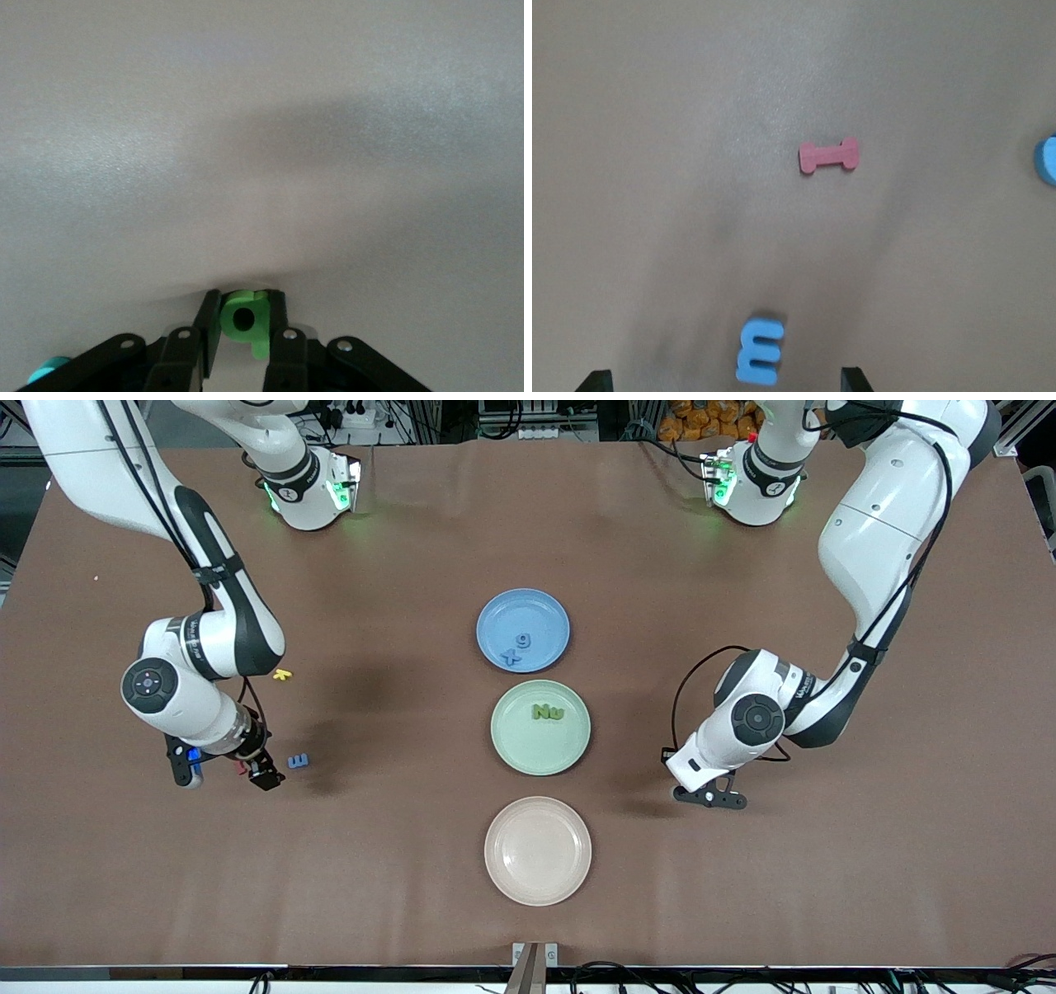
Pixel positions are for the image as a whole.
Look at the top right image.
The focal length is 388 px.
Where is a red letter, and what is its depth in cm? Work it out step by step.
Location: (828, 155)
Edge pixels: (799, 158), (858, 153)
Apparent size = sqrt((858 - 799)**2 + (158 - 153)**2) = 59 px
True size ~ 3.3 cm
Depth = focal length * true size / apparent size = 388 * 3.3 / 59 = 21.7 cm
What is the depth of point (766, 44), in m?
0.21
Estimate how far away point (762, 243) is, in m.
0.22
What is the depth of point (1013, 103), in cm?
21.4
